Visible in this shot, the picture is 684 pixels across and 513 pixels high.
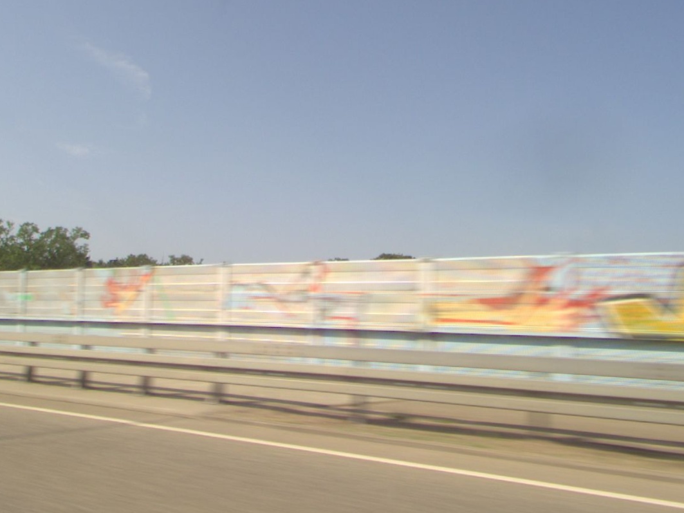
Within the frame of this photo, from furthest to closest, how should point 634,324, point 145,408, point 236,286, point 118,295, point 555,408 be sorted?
point 118,295 → point 236,286 → point 634,324 → point 145,408 → point 555,408

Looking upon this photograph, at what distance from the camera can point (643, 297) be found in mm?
8871

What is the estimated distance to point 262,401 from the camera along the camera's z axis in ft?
28.2

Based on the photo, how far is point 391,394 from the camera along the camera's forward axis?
692 cm

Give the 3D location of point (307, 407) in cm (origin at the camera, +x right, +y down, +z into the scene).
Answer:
(-47, 195, 842)

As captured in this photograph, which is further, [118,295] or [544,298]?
[118,295]

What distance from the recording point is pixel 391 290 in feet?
34.3

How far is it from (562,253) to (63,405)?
7.26m

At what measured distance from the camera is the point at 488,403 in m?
6.47

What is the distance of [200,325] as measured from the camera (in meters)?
12.1

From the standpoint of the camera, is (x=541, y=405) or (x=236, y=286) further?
(x=236, y=286)

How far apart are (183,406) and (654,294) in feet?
21.0

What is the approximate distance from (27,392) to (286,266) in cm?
473

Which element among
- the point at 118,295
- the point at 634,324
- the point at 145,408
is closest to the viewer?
the point at 145,408

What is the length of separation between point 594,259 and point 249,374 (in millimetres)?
5043

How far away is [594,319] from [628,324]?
422 millimetres

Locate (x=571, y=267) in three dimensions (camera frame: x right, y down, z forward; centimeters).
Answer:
(322, 16, 932)

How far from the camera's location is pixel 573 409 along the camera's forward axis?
242 inches

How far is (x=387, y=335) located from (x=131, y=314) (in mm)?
5749

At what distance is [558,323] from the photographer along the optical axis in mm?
9307

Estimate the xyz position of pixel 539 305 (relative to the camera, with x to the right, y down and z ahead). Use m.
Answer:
(2.83, 0.69, 9.44)

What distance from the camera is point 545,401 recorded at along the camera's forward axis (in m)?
6.27

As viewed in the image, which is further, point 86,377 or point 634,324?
point 86,377
